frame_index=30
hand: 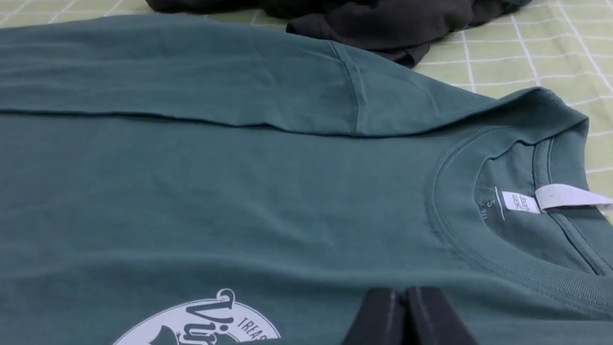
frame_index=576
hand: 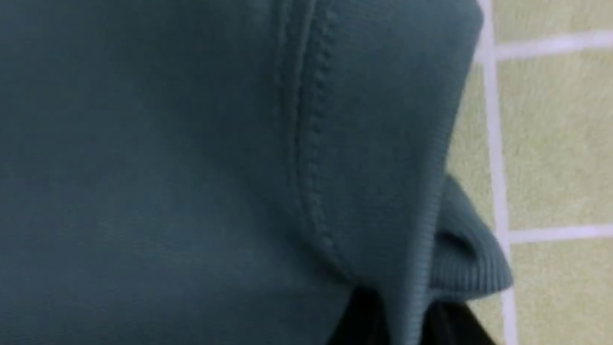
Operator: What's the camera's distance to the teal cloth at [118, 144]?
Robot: Looks like 6.0 in.
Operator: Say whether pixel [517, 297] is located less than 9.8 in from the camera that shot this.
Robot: Yes
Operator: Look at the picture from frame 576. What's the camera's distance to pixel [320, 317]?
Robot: Approximately 5.9 in.
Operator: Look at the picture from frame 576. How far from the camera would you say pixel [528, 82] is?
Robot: 5.1 in from the camera.
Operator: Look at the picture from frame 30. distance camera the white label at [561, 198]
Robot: Close to 14.5 in.
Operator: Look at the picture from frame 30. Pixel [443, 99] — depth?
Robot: Close to 18.2 in.
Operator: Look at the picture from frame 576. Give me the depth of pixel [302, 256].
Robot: Close to 5.8 in.
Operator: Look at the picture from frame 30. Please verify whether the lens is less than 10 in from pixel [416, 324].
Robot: Yes
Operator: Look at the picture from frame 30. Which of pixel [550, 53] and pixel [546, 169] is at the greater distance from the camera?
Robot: Pixel [550, 53] is the farther one.
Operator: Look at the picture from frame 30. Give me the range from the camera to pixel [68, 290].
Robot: It's about 13.9 in away.
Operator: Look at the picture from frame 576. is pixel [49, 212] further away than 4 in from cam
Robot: Yes
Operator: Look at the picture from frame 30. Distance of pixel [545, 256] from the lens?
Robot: I'd say 13.2 in.
